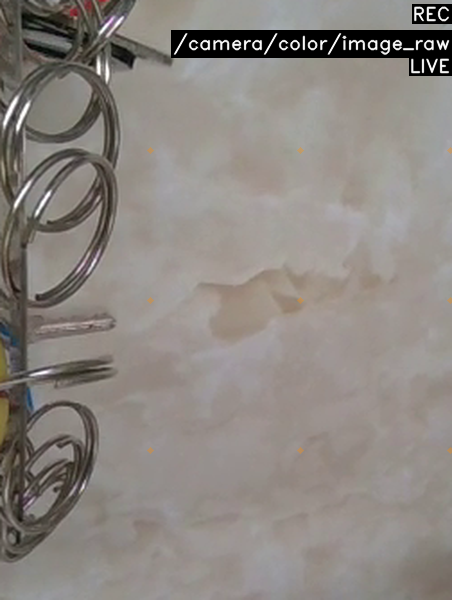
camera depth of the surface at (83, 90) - 9.2 in
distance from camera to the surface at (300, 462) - 12.6 in
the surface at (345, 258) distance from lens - 11.4 in
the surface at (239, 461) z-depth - 12.1 in
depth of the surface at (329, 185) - 10.8 in
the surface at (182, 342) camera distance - 10.9 in
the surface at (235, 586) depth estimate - 13.2 in
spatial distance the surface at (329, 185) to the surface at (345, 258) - 1.2 in
